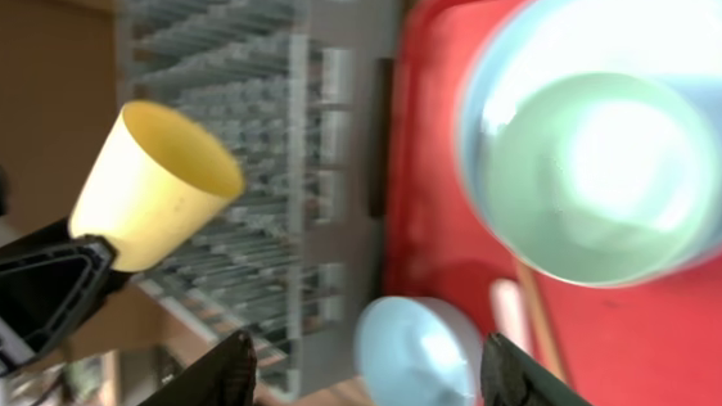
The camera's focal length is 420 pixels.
### How far do I shift left or right to line up with the red tray seen at 672,341 in mm? A rough figure will do. Count right as positive.
181

### tcp to the red tray seen at 672,341 along the approach axis, how far
Measure in mm. A rough figure will do.
118

